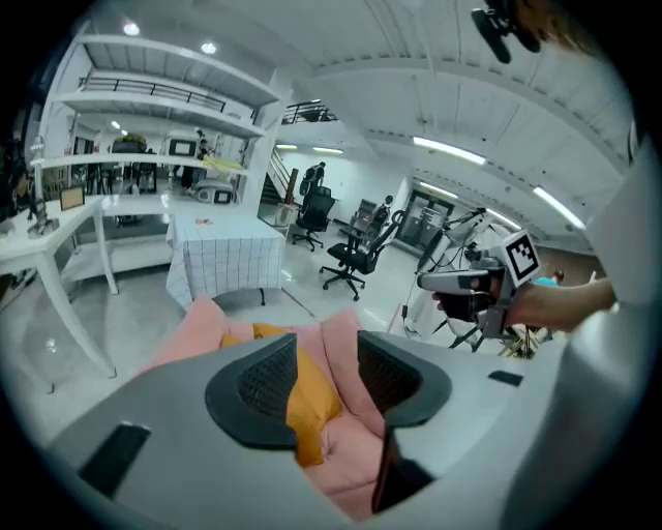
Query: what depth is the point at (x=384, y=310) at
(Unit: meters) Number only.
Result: 1.770
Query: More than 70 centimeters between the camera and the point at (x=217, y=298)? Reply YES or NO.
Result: YES
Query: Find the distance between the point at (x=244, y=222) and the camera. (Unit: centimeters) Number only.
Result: 100.8
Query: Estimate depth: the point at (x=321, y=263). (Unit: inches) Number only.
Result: 93.2
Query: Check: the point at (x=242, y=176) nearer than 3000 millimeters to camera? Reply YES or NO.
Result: YES
